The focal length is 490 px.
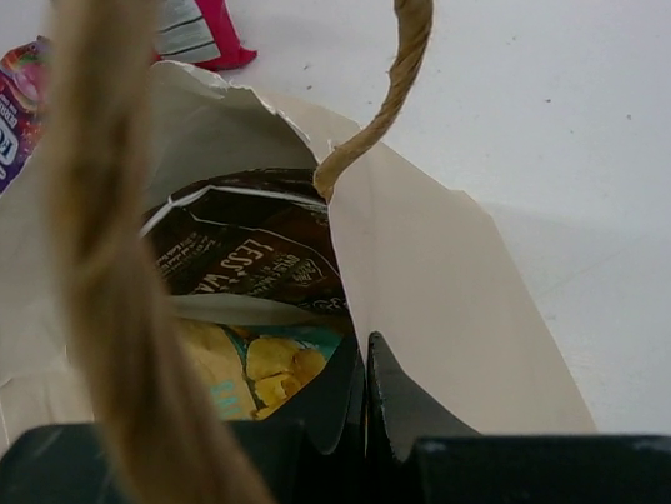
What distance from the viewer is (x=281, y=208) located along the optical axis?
0.248 meters

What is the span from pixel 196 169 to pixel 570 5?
47.2cm

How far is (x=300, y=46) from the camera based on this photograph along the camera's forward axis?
0.562m

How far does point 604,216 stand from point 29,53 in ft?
2.063

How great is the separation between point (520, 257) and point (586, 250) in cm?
5.8

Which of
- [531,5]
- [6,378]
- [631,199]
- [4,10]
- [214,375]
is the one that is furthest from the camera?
[4,10]

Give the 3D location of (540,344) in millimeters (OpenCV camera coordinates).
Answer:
(172, 77, 398)

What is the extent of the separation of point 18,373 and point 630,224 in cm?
45.4

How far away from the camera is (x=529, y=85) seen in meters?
0.486

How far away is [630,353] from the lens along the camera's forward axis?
0.384 metres

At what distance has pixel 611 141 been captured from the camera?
1.471 feet

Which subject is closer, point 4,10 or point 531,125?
point 531,125

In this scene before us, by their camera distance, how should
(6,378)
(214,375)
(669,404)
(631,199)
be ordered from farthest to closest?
(631,199)
(669,404)
(214,375)
(6,378)

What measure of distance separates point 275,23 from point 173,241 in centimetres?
41.9

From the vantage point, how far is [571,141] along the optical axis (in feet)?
1.498

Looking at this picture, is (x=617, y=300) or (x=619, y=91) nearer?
(x=617, y=300)

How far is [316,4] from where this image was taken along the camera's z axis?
1.895 feet

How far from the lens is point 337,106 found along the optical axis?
20.64 inches

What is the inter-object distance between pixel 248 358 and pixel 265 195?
3.66 inches

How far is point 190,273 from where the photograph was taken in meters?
0.271

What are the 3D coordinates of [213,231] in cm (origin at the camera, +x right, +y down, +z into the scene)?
(-6.2, -1.0, 25.5)

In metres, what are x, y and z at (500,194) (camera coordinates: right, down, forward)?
(0.155, -0.054, 0.454)

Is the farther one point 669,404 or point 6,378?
point 669,404
